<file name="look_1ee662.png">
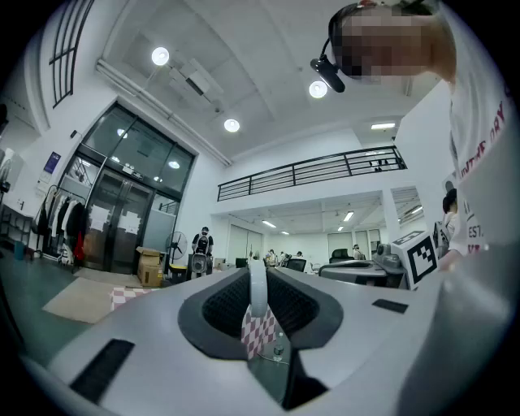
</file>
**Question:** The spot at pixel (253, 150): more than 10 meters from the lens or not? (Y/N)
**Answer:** N

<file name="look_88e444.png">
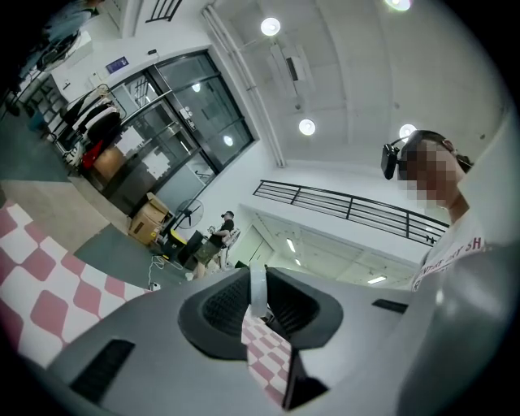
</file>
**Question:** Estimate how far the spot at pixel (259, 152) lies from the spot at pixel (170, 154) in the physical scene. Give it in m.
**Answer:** ~2.93 meters

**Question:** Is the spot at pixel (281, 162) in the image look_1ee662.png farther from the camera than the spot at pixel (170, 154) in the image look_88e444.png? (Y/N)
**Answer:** Y

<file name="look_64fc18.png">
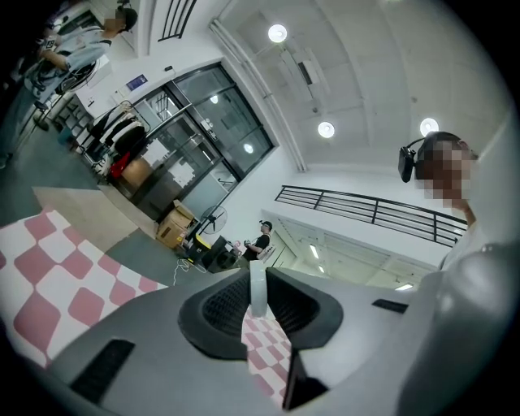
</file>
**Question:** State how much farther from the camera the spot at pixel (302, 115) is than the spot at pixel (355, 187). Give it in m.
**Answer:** ~0.76 meters

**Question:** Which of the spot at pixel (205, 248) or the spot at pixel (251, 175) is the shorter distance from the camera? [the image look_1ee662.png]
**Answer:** The spot at pixel (205, 248)

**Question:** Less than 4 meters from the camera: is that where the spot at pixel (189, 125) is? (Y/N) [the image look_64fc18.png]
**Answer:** Y

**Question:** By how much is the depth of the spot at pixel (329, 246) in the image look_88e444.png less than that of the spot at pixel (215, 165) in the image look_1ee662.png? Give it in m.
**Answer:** 1.87 meters

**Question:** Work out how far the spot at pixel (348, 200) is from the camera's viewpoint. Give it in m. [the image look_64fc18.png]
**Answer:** ~2.81 meters

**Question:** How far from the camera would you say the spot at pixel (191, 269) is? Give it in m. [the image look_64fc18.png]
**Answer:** ~2.07 meters

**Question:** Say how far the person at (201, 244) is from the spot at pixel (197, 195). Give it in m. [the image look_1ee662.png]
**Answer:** ~1.99 meters

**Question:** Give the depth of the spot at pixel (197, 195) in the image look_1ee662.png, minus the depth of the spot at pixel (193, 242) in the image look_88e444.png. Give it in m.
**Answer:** 1.39 meters

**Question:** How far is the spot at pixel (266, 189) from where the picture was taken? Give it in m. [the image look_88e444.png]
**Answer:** ~4.28 meters

